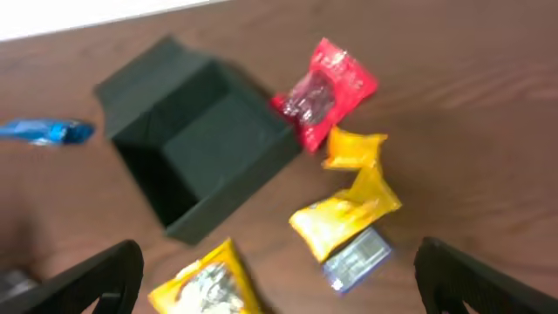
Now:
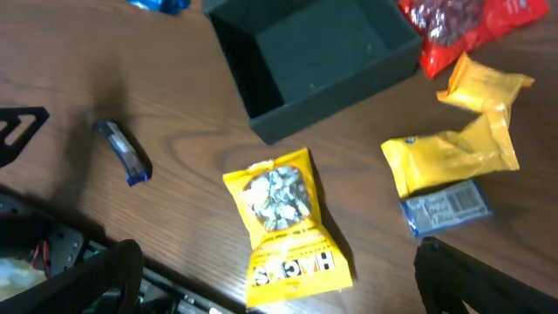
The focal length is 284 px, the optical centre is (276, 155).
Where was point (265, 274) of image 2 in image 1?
out of view
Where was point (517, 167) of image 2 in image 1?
[401, 204]
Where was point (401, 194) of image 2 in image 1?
[320, 258]
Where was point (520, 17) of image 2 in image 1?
[362, 92]
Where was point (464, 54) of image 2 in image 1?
[333, 126]
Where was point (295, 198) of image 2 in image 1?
[227, 293]
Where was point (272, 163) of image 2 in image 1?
[199, 264]
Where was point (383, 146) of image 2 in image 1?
[292, 218]
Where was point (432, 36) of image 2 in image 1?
[305, 119]
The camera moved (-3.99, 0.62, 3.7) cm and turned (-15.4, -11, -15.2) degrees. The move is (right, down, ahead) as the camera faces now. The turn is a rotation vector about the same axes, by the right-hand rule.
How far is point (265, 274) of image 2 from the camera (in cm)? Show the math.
Same point in image 1: out of view, so can't triangulate
Estimated depth: about 30.7 cm
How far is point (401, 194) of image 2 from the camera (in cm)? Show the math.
Same point in image 1: (320, 258)
Lens distortion: small
Without the rotation = (320, 258) rotated by (15.4, 11, 15.2) degrees = (355, 195)
Disparity in x = 355 - 401 = -46 px
Pixels from centre = 355 - 276 = 79 px
Depth = (focal length * move right - pixels from centre * move ahead) / disparity = (284 * (-3.99) - 79 * 3.7) / (-46) = (-1133.16 - 292.3) / (-46) = -1425.46 / (-46) = 31.0 cm
